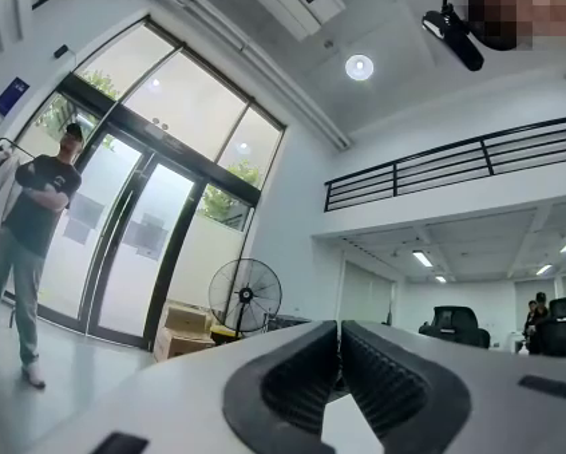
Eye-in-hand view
Query: So how far away from us is the point at (319, 184) in this picture? Answer in a sentence.
Result: Along the camera's viewing axis, the point at (319, 184) is 4.39 metres out.
Query: So how far away from us is the point at (328, 127) in this picture? Answer in a sentence.
Result: Along the camera's viewing axis, the point at (328, 127) is 4.29 metres out.
Query: So how far away from us is the point at (452, 145) in this picture? Answer in a sentence.
Result: Along the camera's viewing axis, the point at (452, 145) is 2.40 metres out.
Query: So how far away from us is the point at (309, 200) in this picture? Answer in a sentence.
Result: Along the camera's viewing axis, the point at (309, 200) is 4.17 metres out.
Query: So how far away from us is the point at (163, 273) in this picture? Answer in a sentence.
Result: Along the camera's viewing axis, the point at (163, 273) is 2.70 metres out.
